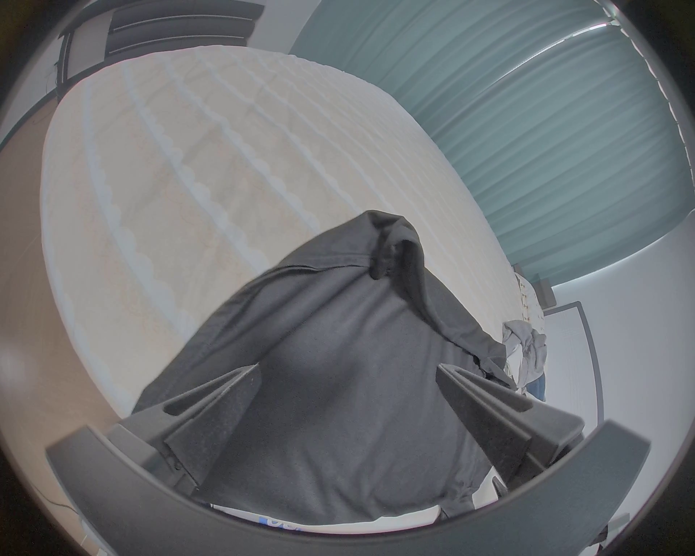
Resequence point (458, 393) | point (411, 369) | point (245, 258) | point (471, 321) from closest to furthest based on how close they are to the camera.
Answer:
point (458, 393) < point (245, 258) < point (411, 369) < point (471, 321)

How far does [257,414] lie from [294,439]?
0.118 feet

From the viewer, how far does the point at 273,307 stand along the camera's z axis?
0.472ft

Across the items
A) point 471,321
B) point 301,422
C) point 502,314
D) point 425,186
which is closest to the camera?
point 301,422

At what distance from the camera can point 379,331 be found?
0.198 meters

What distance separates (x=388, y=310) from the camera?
215mm

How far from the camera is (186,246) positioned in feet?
0.391

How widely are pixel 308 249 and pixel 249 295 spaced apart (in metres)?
0.067

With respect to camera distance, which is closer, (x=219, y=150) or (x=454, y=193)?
(x=219, y=150)

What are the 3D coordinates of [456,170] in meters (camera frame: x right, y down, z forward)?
(0.839, -0.816, 1.191)

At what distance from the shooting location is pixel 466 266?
1.410 ft

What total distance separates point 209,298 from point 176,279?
30 millimetres

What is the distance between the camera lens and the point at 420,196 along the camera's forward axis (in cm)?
39.9

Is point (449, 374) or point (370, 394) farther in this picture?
point (370, 394)

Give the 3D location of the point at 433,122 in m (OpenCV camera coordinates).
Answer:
(0.640, -1.140, 1.054)

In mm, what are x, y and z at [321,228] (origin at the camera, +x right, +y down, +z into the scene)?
(-27, -54, 203)

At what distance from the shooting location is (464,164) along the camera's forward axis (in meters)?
1.131

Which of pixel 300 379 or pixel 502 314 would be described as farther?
pixel 502 314

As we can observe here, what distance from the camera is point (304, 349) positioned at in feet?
0.472

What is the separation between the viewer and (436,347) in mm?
245

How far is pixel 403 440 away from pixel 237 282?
0.235 metres

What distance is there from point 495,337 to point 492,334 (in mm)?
33

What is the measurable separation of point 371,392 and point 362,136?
45.5cm
